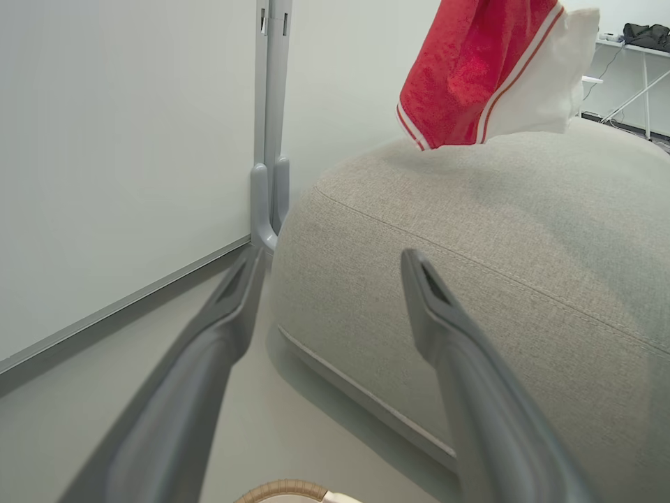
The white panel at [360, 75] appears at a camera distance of 82.6 centimetres.
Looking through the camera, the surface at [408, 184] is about 39.5 centimetres away.
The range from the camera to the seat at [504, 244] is 33.0 centimetres.
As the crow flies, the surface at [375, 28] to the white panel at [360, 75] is 10.8 centimetres.
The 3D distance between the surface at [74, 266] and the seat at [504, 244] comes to 53.6 centimetres.
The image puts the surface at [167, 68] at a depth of 43.9 centimetres.
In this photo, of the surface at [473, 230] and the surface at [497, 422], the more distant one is the surface at [473, 230].
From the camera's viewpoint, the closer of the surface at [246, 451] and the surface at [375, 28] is the surface at [246, 451].
